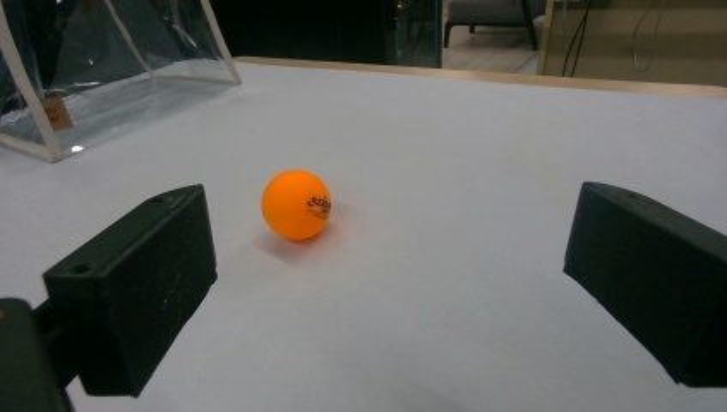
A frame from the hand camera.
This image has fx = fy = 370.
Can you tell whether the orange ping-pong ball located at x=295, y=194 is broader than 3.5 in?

Nope.

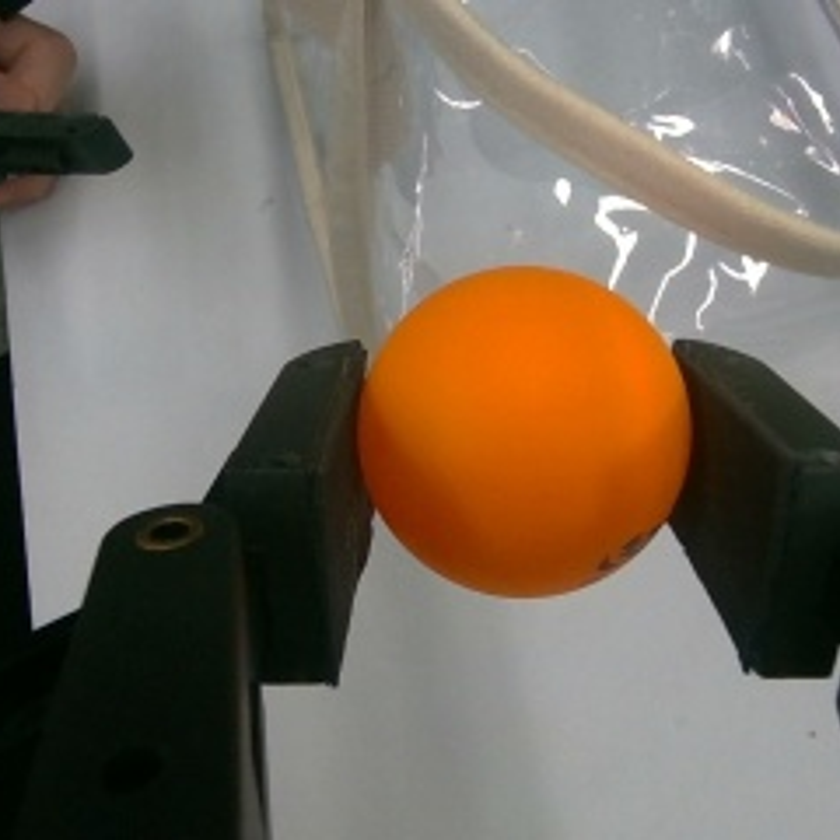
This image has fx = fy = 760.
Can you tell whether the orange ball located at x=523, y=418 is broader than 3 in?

Nope.

